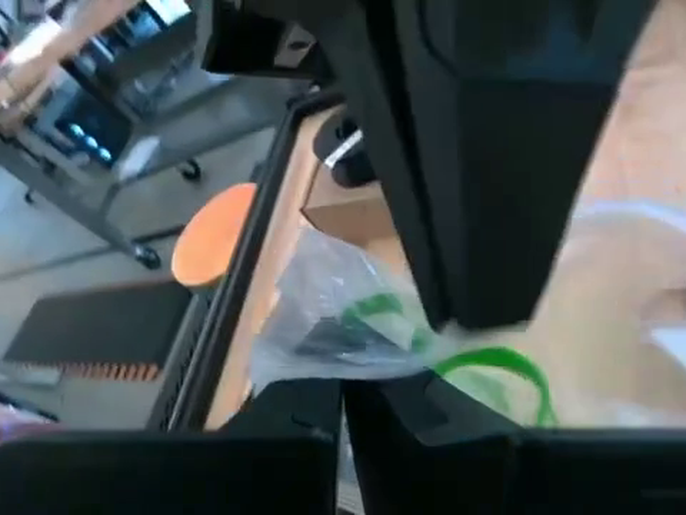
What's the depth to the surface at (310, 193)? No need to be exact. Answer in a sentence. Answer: From where the picture was taken, the surface at (310, 193) is about 40 centimeters away.
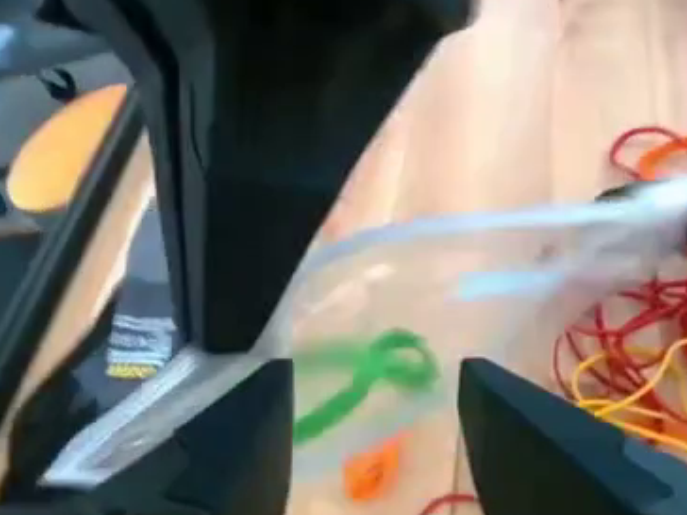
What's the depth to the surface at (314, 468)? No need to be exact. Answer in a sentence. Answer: From where the picture was taken, the surface at (314, 468) is about 28 centimeters away.
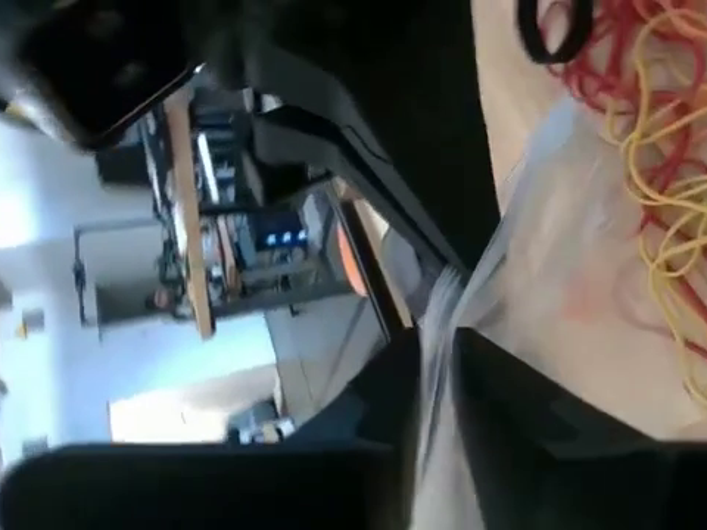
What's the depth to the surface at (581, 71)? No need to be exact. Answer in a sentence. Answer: From where the picture was taken, the surface at (581, 71) is about 24 centimeters away.
